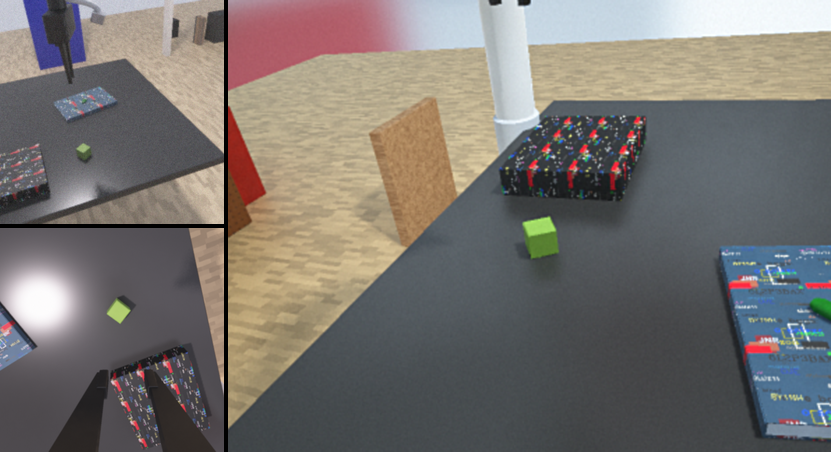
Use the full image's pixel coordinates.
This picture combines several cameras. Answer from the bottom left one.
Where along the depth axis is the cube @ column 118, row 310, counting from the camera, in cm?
39 centimeters

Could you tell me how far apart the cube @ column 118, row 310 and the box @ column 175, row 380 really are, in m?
0.20 meters

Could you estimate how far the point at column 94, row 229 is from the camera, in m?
0.37 meters

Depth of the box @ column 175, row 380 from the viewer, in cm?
43 centimeters

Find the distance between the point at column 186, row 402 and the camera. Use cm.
45 centimeters

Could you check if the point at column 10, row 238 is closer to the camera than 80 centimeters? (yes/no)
yes

